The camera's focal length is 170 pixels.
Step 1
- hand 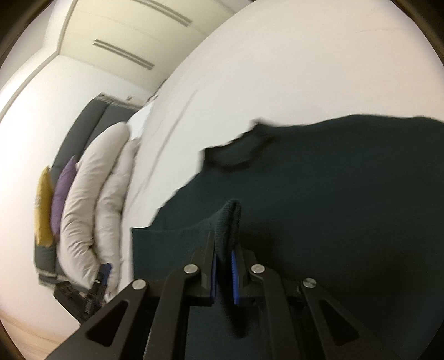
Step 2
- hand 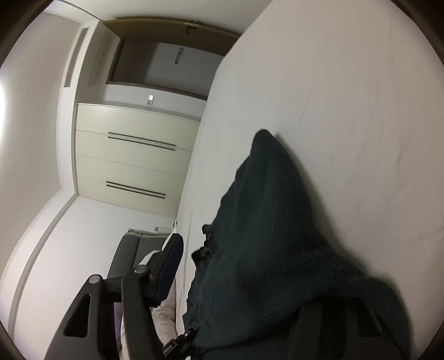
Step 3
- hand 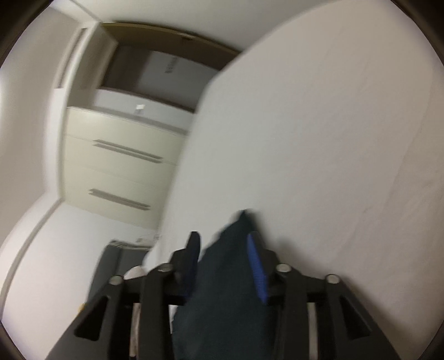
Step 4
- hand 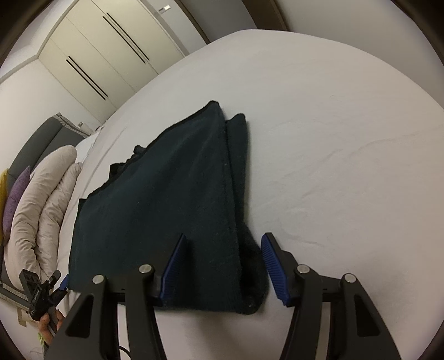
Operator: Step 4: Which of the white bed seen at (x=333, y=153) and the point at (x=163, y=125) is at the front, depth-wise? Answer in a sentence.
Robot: Pretty sure it's the white bed seen at (x=333, y=153).
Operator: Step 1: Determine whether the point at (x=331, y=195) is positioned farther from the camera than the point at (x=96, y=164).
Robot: No
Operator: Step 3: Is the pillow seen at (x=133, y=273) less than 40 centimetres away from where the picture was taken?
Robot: No
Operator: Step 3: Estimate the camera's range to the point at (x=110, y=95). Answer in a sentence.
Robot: The depth is 196.0 centimetres.
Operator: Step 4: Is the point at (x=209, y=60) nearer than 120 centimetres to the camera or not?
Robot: Yes
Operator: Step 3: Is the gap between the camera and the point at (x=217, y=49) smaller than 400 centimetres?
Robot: Yes
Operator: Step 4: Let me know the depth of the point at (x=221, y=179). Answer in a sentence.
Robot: That's 15.9 centimetres.
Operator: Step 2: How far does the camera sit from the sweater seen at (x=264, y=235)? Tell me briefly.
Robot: Roughly 11.1 centimetres.
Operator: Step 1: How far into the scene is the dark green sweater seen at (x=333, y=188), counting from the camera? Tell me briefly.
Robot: Depth: 11.5 centimetres.
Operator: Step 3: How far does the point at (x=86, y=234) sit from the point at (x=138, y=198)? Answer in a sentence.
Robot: It comes to 100.8 centimetres.
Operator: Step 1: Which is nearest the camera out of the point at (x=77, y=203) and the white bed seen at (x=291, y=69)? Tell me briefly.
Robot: Looks like the white bed seen at (x=291, y=69).
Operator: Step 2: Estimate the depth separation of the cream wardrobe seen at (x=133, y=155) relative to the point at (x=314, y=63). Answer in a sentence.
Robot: Depth difference is 198.5 centimetres.
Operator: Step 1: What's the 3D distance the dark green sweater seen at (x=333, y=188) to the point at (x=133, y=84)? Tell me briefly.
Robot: Estimated: 261.4 centimetres.
